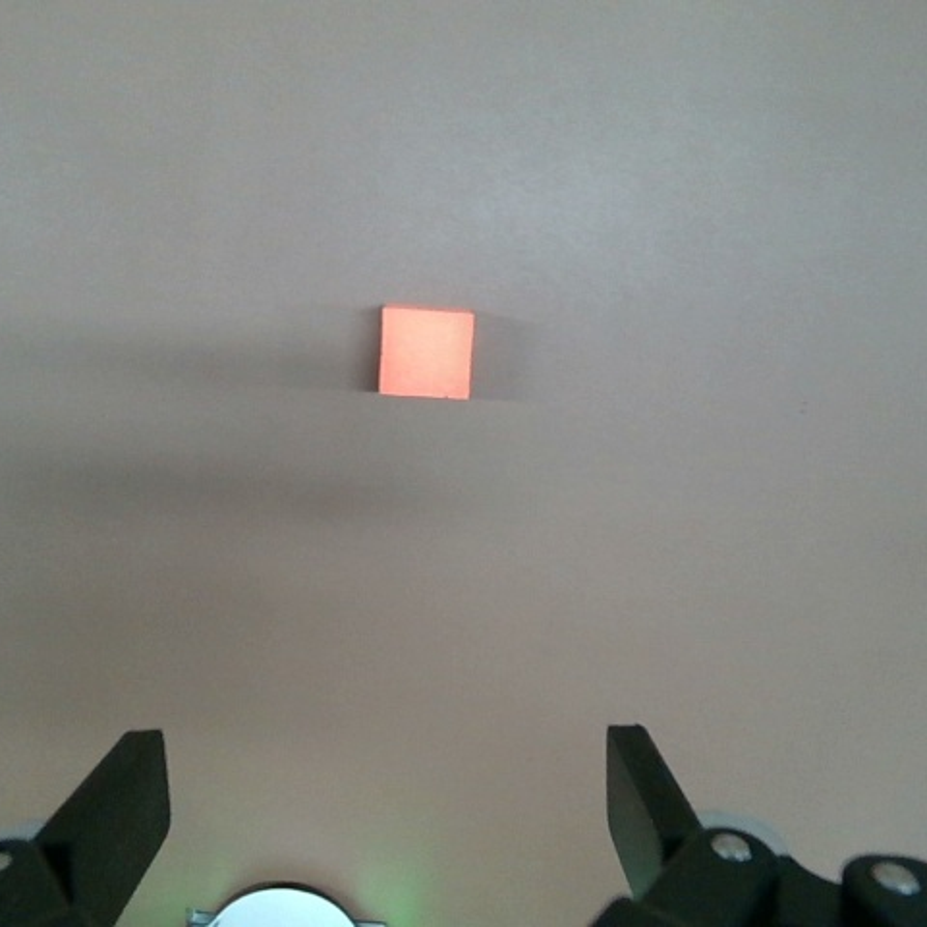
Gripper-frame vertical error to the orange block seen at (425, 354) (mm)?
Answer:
up by 95
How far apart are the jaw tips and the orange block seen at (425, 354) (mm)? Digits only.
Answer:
378
